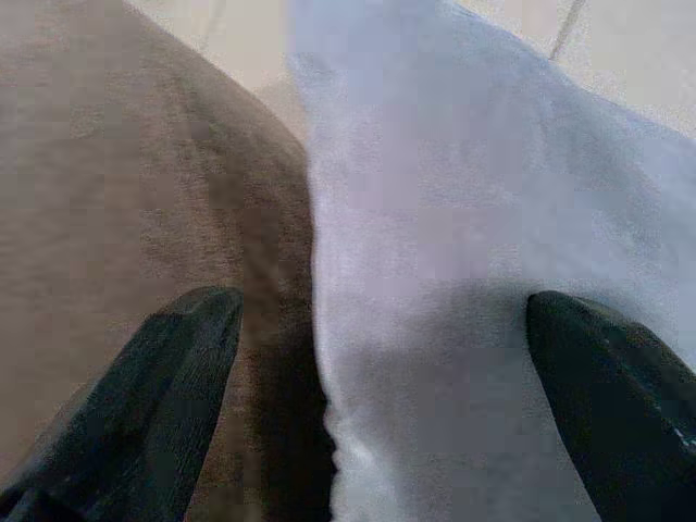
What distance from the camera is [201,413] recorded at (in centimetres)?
8.3

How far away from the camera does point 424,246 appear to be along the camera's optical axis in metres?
0.113

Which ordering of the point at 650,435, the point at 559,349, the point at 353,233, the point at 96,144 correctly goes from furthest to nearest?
the point at 96,144
the point at 353,233
the point at 559,349
the point at 650,435

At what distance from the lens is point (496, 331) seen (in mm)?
106

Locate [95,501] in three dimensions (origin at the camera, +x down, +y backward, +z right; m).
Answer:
(0.031, -0.056, -0.032)

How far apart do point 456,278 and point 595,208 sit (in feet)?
0.139

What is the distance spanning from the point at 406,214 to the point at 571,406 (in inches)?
2.30

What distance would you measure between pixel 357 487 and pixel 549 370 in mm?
53

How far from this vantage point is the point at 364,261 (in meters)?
0.116

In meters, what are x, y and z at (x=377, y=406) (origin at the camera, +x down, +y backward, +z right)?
(0.036, -0.108, 0.007)

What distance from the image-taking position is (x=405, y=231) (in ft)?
0.379

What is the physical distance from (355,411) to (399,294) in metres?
0.031

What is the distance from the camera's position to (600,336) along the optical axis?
78 mm

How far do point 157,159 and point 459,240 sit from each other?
11.1 cm

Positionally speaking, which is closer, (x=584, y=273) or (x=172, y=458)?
(x=172, y=458)

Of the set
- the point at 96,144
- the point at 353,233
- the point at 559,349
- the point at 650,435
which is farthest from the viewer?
the point at 96,144

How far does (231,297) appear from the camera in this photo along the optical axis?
98mm

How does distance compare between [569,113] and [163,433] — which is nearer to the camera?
[163,433]

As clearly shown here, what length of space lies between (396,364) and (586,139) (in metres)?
0.084

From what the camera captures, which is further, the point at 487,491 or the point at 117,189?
the point at 117,189

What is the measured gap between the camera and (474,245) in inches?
4.40

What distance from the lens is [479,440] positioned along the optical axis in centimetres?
10.0

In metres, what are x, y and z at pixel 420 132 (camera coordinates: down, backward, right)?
(-0.036, -0.126, 0.020)
